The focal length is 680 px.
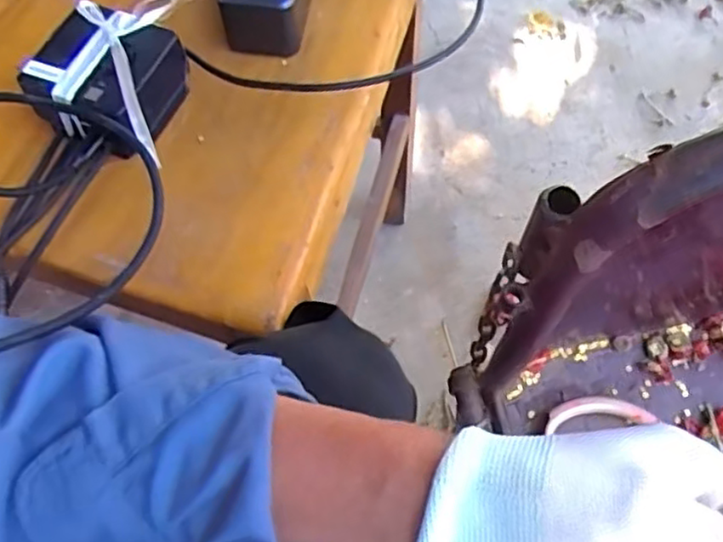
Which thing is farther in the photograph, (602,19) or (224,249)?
(602,19)

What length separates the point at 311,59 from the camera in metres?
0.511

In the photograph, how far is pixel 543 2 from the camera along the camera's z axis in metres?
1.085

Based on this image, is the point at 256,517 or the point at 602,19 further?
the point at 602,19

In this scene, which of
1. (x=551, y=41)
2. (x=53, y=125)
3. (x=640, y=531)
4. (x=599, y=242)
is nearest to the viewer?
(x=640, y=531)

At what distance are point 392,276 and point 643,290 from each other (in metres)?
0.513

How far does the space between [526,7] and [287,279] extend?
84.8 cm

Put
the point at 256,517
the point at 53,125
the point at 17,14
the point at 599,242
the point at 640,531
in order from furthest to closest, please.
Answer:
1. the point at 17,14
2. the point at 53,125
3. the point at 256,517
4. the point at 599,242
5. the point at 640,531

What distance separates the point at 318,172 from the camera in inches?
17.91

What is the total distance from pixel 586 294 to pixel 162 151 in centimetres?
29.8

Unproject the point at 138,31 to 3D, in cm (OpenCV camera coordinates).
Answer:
(-14.6, -15.9, 45.5)

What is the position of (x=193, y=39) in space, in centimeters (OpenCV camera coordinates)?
(-12.3, -17.2, 50.8)

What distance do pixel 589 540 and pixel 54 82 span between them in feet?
1.321

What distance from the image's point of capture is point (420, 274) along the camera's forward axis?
90.6 centimetres

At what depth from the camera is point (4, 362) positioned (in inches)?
12.51

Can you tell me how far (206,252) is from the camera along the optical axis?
432 millimetres

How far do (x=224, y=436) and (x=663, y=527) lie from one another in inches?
6.63

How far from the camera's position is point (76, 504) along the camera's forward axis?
0.302 metres

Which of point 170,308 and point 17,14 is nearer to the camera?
point 170,308

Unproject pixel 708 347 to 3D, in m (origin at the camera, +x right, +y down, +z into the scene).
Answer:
(0.213, 0.047, 0.401)

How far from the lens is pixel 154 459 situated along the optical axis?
0.949ft

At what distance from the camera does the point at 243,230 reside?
43.7 cm

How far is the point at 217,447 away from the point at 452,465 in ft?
0.328
